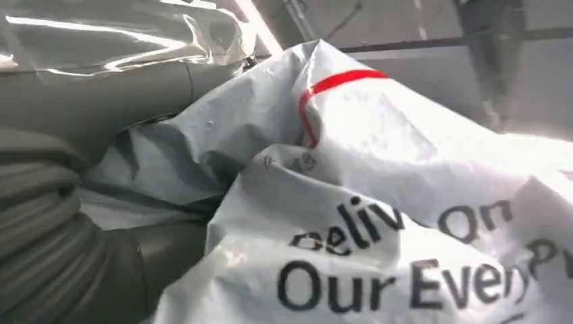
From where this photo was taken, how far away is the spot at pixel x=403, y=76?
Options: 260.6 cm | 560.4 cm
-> 260.6 cm
